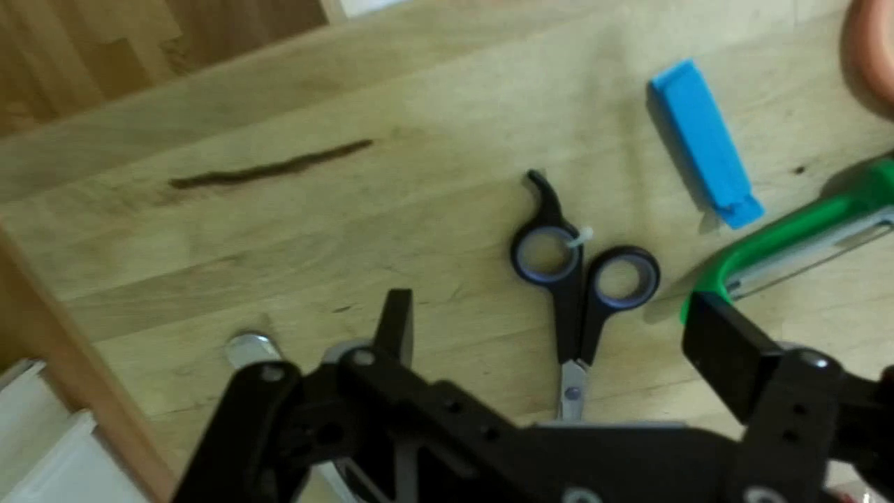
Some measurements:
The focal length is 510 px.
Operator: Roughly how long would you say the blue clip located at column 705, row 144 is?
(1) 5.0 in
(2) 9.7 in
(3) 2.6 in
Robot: (3) 2.6 in
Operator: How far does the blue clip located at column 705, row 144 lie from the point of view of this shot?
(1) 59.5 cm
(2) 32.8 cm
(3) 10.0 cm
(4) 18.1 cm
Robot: (4) 18.1 cm
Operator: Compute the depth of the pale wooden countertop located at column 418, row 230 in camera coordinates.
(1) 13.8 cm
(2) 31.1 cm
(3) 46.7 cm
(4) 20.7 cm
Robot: (4) 20.7 cm
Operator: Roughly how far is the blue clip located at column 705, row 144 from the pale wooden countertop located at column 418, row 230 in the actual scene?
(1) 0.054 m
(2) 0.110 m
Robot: (2) 0.110 m
